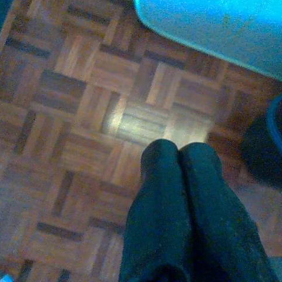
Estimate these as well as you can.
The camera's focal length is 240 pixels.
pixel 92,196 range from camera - 63.5 cm
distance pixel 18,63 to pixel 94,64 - 19.9 cm
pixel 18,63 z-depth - 65.8 cm
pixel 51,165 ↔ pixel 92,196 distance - 13.5 cm
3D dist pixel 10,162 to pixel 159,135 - 39.5 cm
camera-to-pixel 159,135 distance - 64.9 cm
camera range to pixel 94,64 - 65.8 cm
